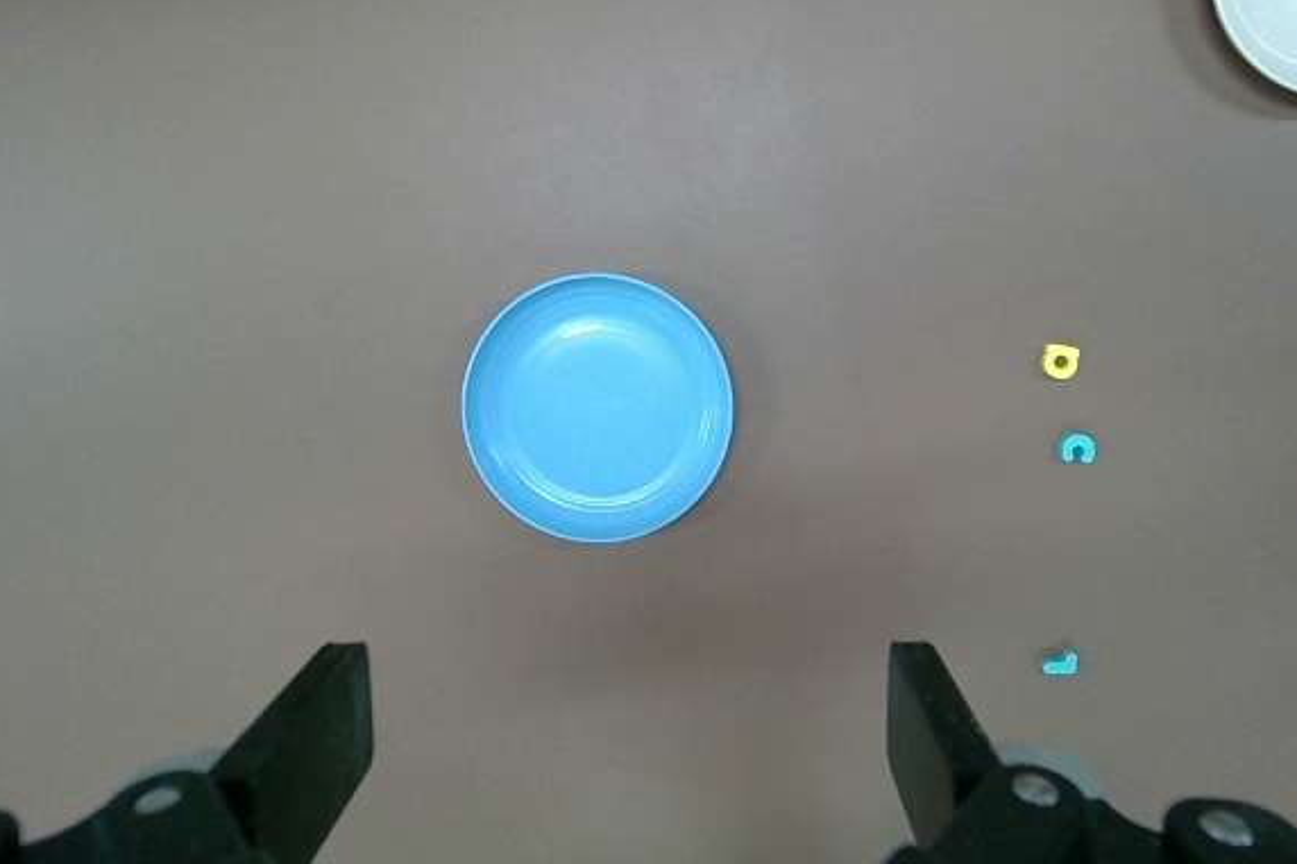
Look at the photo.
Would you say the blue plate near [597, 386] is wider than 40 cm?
Nope.
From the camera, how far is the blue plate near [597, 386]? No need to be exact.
66 cm.
